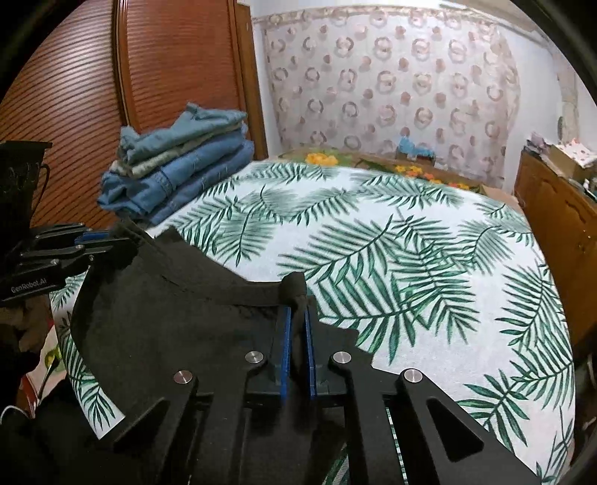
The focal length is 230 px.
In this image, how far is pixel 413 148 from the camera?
152.4 cm

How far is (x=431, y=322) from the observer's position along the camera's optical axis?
0.141m

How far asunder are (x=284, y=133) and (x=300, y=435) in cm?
234.7

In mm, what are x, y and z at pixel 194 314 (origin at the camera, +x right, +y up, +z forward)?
(-67, -39, 139)

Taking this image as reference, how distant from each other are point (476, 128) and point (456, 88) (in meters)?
0.349

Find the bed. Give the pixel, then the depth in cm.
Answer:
(410,242), 21.2 cm

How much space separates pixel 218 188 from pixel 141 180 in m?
0.137

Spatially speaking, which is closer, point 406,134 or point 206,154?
point 206,154

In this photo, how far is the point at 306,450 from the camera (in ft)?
0.260

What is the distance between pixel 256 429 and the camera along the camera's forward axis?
85mm

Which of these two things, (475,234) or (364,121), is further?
(364,121)

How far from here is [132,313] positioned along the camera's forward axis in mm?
139

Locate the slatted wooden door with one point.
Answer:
(75, 93)

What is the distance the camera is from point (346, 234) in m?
0.232

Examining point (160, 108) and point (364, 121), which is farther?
point (364, 121)

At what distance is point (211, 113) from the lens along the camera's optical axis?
355 millimetres

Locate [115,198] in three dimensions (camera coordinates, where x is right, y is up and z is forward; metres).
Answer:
(-0.296, 0.091, 0.283)

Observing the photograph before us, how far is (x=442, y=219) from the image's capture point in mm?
239

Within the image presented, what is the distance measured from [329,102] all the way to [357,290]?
2.032 metres
